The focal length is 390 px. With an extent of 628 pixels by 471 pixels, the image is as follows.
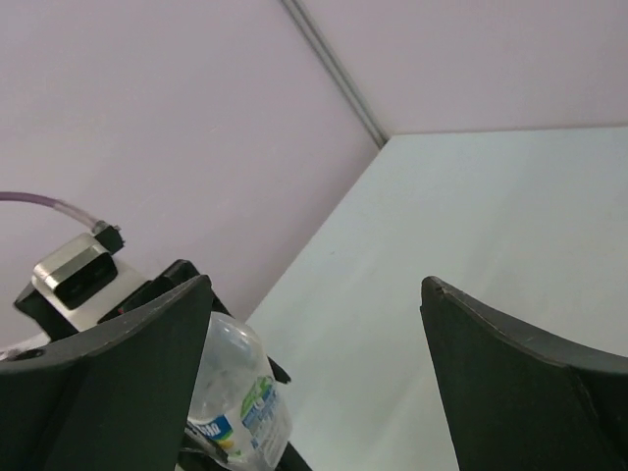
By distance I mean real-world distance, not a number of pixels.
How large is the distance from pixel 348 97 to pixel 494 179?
0.46m

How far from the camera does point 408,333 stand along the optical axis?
1.934ft

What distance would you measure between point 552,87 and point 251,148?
0.60 meters

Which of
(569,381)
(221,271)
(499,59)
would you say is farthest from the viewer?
(221,271)

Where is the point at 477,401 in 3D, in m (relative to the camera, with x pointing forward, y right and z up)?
(0.096, 0.040, -0.041)

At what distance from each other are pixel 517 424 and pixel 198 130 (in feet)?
2.71

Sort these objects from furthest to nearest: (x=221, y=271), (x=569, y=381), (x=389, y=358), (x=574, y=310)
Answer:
(x=221, y=271), (x=389, y=358), (x=574, y=310), (x=569, y=381)

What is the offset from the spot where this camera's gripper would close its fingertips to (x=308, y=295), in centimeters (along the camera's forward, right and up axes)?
(64.6, -1.9, -10.3)

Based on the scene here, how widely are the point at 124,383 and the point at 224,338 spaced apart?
0.458ft

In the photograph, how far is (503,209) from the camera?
0.62 meters

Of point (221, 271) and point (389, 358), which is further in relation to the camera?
point (221, 271)

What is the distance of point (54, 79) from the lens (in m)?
0.66

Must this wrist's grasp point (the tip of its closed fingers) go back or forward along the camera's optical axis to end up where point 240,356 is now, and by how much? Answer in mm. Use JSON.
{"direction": "forward", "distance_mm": 76}

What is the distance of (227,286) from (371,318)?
398mm

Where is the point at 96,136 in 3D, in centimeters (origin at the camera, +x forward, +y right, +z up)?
(70.6, -41.2, 18.8)

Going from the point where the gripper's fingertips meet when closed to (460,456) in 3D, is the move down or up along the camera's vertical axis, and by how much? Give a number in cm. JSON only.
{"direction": "down", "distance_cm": 4.5}

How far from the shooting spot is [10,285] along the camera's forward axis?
671mm

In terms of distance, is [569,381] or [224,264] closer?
[569,381]

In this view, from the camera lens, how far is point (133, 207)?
76.4cm

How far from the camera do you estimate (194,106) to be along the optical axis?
790 millimetres

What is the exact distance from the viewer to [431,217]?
717 millimetres

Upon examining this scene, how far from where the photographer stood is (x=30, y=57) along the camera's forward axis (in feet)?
2.08

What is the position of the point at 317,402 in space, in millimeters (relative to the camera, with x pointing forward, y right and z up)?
(614, -2, -265)

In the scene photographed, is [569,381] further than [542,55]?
No

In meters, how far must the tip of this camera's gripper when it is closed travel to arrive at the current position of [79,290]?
0.21

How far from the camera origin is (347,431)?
54.9 cm

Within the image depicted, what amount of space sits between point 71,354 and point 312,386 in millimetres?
612
